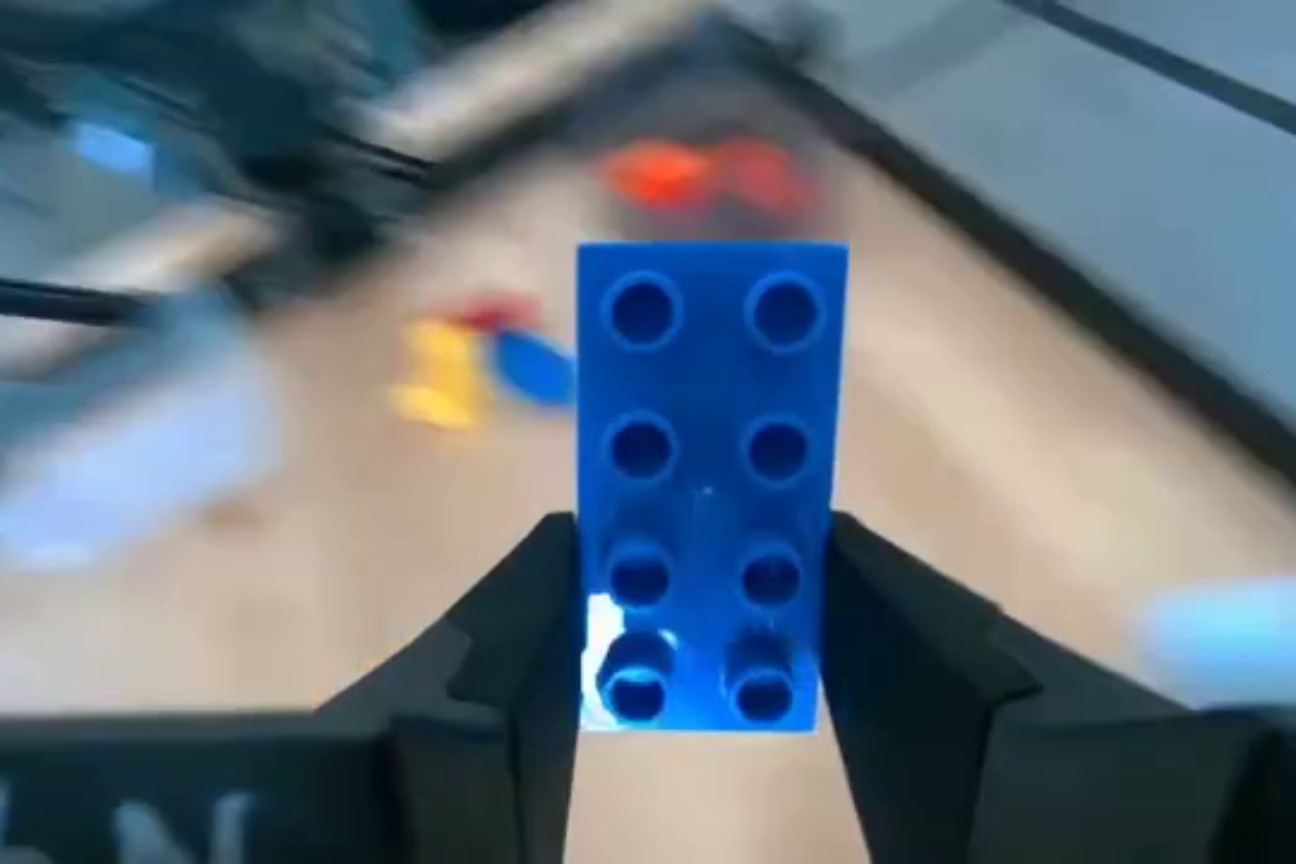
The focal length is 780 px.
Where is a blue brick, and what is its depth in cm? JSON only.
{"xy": [706, 315], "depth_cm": 9.0}
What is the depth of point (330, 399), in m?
0.539
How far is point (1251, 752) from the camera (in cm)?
3.6
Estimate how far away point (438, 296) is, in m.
0.571
